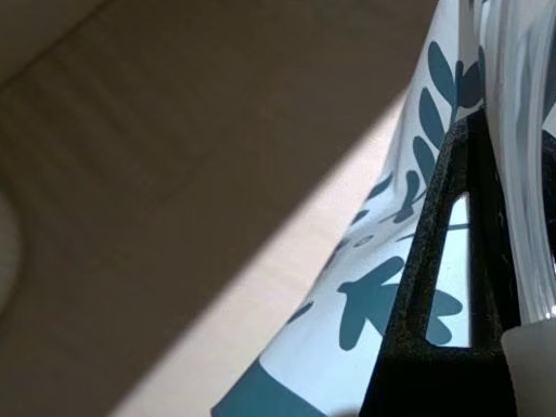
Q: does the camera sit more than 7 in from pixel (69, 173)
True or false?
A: true
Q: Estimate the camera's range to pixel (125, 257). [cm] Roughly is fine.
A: 31 cm
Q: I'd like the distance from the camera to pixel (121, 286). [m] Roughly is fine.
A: 0.30 m
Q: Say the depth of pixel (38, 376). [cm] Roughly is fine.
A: 30 cm
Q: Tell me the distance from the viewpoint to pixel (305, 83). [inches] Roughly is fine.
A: 13 in
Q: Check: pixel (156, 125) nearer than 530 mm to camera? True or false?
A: true
